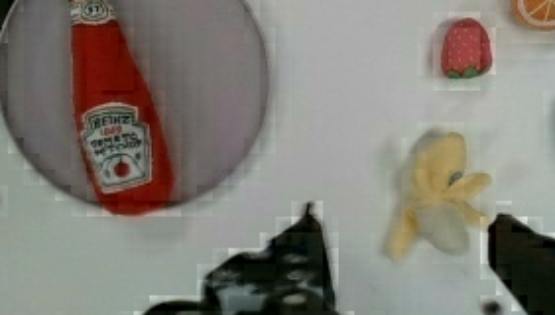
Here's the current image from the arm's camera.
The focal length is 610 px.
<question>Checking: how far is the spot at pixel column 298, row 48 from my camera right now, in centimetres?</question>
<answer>Approximately 58.2 centimetres.</answer>
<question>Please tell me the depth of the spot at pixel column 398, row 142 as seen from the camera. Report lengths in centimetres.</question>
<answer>About 58.0 centimetres from the camera.</answer>
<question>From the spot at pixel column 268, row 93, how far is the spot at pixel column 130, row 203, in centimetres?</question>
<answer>16.3 centimetres or so.</answer>
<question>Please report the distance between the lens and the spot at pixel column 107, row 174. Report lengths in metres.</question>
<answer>Estimated at 0.534 metres.</answer>
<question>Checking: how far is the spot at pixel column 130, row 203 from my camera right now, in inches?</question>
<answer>Approximately 21.4 inches.</answer>
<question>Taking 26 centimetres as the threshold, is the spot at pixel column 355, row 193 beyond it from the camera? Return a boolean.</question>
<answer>true</answer>
